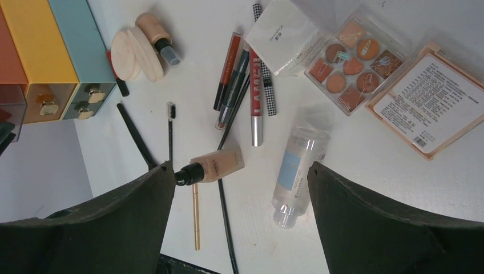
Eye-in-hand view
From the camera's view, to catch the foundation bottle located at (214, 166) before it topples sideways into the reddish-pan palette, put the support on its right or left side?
right
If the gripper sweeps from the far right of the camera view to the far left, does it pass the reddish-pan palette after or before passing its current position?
before
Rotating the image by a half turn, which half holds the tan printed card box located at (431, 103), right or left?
left
